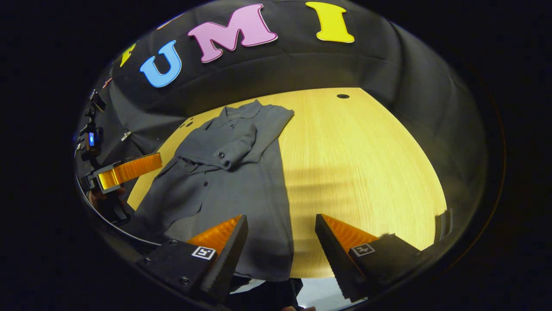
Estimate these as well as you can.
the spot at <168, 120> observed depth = 70.7 cm
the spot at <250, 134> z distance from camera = 32.2 cm
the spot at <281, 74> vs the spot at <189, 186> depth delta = 20.2 cm
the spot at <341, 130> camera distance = 32.5 cm
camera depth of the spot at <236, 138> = 31.3 cm
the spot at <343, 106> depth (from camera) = 41.0 cm
